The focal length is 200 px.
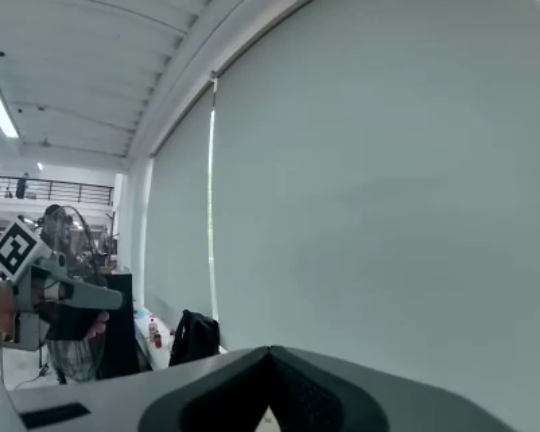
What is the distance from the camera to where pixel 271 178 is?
2.987ft

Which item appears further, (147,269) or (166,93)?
(147,269)

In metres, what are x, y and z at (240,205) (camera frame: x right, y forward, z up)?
(-0.152, 1.053, 0.057)

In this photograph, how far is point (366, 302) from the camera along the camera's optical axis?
1.758 ft

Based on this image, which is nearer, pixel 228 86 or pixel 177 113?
pixel 228 86

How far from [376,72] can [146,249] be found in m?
2.803

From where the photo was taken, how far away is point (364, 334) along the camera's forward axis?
519 mm

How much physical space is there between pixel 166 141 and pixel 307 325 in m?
2.470

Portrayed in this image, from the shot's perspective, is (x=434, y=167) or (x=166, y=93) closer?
(x=434, y=167)

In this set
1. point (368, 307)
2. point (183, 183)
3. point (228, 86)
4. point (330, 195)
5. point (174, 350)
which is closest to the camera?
point (368, 307)

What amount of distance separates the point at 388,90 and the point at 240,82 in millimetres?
974

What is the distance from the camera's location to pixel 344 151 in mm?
670

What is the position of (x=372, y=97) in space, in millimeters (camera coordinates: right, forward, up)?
(334, 611, 405)

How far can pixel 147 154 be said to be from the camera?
270.6 centimetres

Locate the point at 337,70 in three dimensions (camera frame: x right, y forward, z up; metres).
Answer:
(0.257, 0.722, 0.582)

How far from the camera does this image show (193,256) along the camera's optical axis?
1.410 meters

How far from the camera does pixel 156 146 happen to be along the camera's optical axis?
246.4 centimetres

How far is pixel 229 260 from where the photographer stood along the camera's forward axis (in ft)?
3.517

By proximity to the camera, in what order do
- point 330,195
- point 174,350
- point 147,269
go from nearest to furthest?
point 330,195
point 174,350
point 147,269

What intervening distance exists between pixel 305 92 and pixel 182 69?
1.398 m

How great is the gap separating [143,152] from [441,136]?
3351 millimetres

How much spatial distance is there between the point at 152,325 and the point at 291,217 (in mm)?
1897

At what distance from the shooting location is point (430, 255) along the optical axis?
0.434 m
